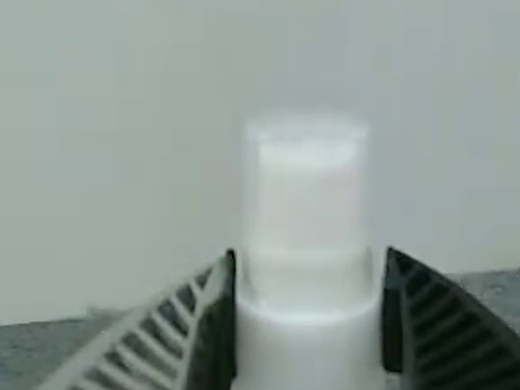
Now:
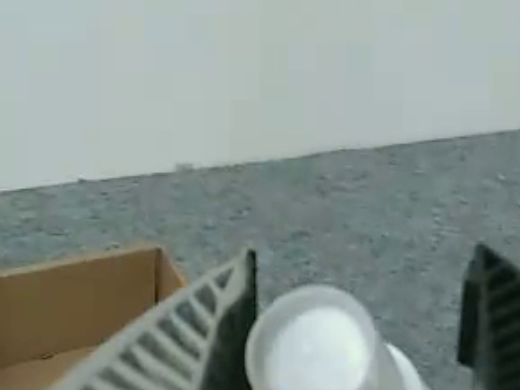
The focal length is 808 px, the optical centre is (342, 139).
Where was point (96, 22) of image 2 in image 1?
[16, 167]
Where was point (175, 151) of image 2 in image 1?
[86, 294]
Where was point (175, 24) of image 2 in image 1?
[95, 170]
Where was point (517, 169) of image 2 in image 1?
hidden
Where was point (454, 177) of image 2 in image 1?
hidden
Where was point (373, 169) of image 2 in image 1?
hidden
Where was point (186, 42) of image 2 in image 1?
[105, 188]
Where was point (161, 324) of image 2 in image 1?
on the gripper
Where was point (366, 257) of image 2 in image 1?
out of view
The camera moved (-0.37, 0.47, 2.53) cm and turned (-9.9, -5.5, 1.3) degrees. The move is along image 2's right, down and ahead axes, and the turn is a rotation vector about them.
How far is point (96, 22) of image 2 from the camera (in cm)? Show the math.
Same point in image 1: (16, 167)
Lens distortion: small
Without the rotation = (16, 167) rotated by (9.9, 5.5, -1.3) degrees = (100, 34)
Parallax in y = 34 - 22 = 12 px
Pixels from centre = 34 - 139 = -105 px
Depth = (focal length * move down - pixels from centre * move ahead) / parallax = (808 * 0.47 - (-105) * 2.53) / 12 = (379.76 - (-265.65)) / 12 = 645.41 / 12 = 53.8 cm
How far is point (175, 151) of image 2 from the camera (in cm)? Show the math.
Same point in image 1: (86, 294)
Lens distortion: small
Without the rotation = (86, 294) rotated by (9.9, 5.5, -1.3) degrees = (175, 155)
Parallax in y = 155 - 151 = 4 px, too small to triangulate
Depth ≈ 60.7 cm
